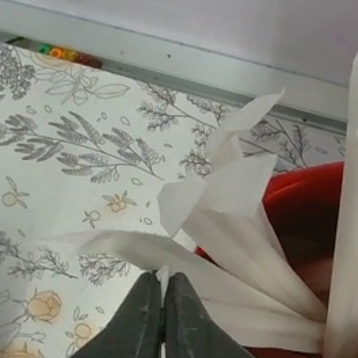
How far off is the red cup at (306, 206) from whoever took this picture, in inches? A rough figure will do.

8 in

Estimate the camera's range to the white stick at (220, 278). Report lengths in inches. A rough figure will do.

7 in

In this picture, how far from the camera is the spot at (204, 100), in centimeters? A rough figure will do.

34 cm

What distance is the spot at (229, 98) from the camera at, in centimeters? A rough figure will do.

35 cm

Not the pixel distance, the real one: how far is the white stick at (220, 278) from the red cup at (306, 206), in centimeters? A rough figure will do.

4 cm

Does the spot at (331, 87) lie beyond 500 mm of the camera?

No

